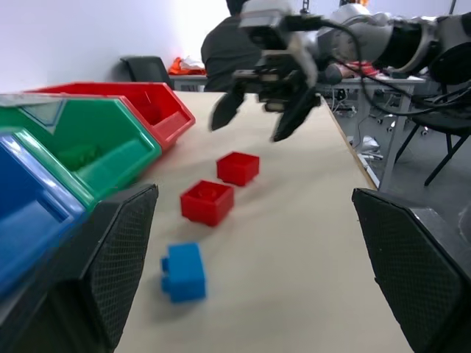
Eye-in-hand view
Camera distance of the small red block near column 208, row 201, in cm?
22.7 cm.
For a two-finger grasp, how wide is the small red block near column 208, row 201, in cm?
4.2 cm.
